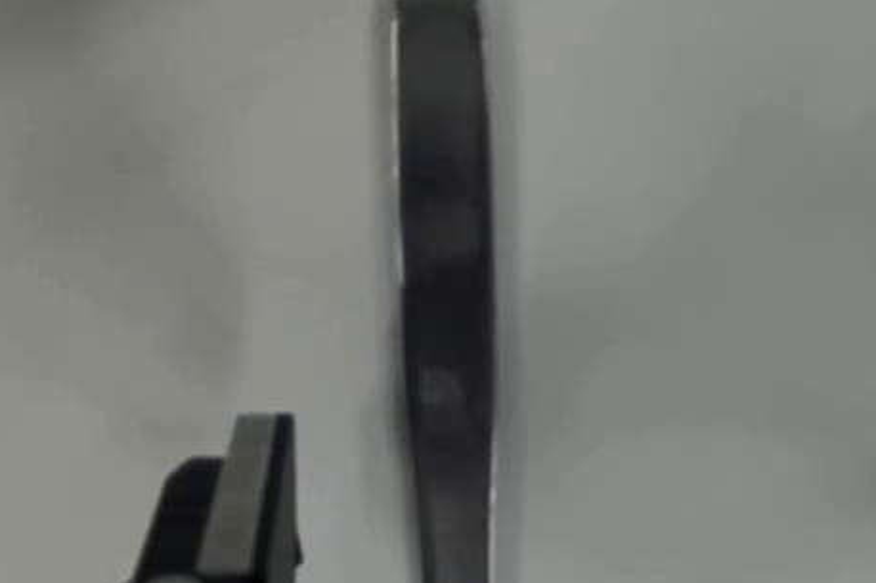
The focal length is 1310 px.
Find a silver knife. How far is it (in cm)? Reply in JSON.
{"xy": [435, 14], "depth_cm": 14.4}
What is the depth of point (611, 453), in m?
0.164
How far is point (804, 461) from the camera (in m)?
0.161
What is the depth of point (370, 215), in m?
0.156
